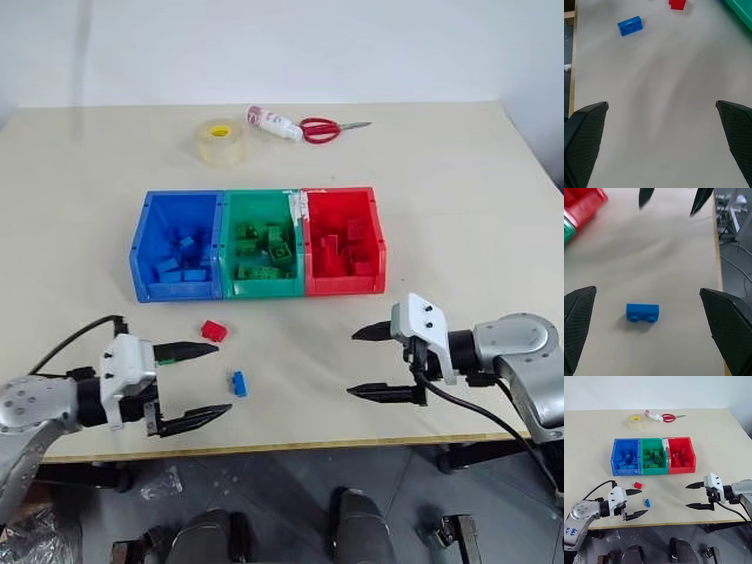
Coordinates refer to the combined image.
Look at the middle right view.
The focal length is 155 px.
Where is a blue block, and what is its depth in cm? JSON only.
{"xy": [642, 312], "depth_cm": 15.8}
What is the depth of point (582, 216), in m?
0.264
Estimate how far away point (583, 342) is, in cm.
7.8
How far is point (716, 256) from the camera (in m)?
0.225
